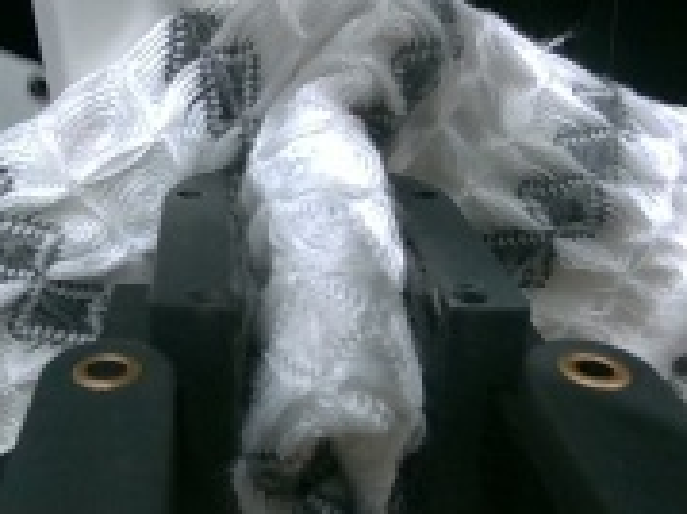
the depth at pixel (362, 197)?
0.089 m
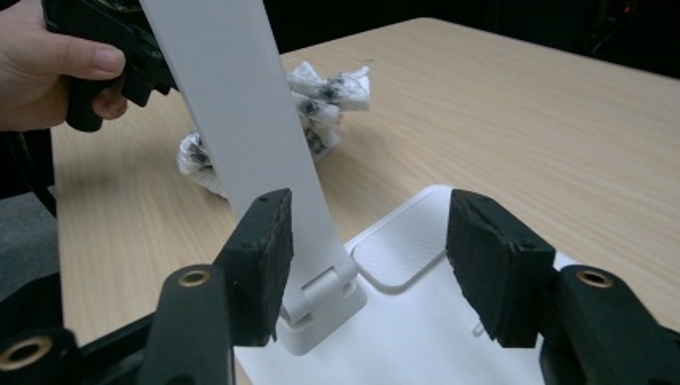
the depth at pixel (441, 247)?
0.197 m
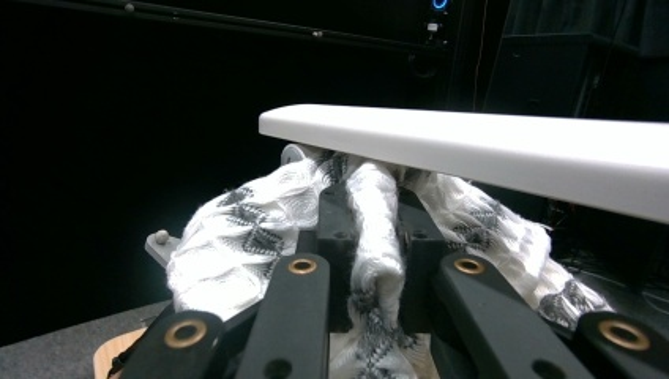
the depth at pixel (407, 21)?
1.376 m
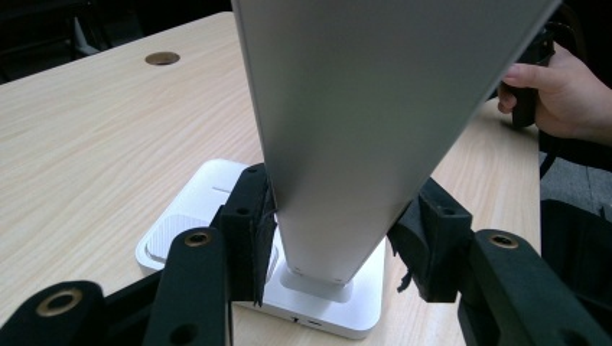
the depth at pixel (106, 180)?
0.280 m
